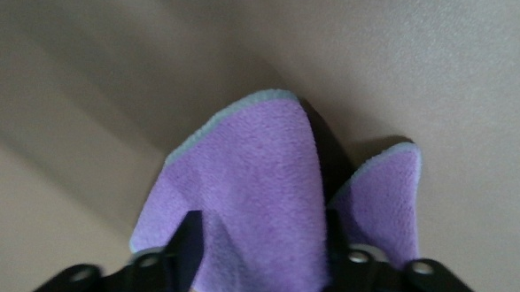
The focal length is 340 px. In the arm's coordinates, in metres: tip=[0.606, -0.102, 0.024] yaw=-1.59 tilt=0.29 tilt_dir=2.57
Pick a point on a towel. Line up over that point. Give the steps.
Towel: pixel (246, 169)
Spot straight below the gripper: (263, 224)
Error right in the image ≈ -0.003 m
Error up in the image ≈ 0.038 m
Image right, in the arm's axes = (cos(yaw), sin(yaw)) = (cos(-1.59), sin(-1.59)) = (-0.019, -1.000)
Image up, in the arm's axes = (-sin(yaw), cos(yaw)) = (1.000, -0.019)
Move = error right * image right + error up * image up = -0.003 * (-0.019, -1.000) + 0.038 * (1.000, -0.019) = (0.038, 0.002) m
Goal = tip + move = (0.606, -0.102) + (0.038, 0.002) = (0.644, -0.100) m
Length of the move = sqrt(0.038^2 + 0.002^2) = 0.038 m
Already lined up (within 0.02 m)? 0.038 >= 0.02, so no
